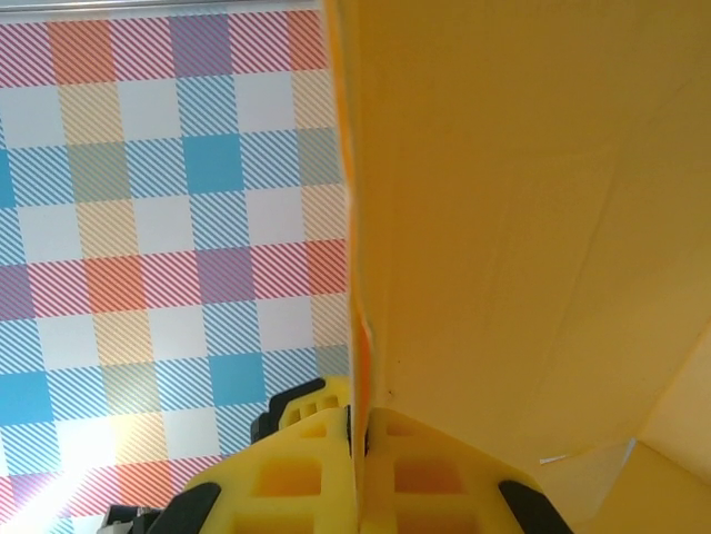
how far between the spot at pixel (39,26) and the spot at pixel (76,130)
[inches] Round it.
roughly 6 in

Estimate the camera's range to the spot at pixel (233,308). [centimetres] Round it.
roughly 70 cm

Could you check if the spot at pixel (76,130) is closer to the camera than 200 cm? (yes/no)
yes

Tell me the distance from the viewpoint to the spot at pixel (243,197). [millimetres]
roughly 683 mm

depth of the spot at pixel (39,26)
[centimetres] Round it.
roughly 63 cm

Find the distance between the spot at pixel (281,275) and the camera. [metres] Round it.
roughly 0.70 m

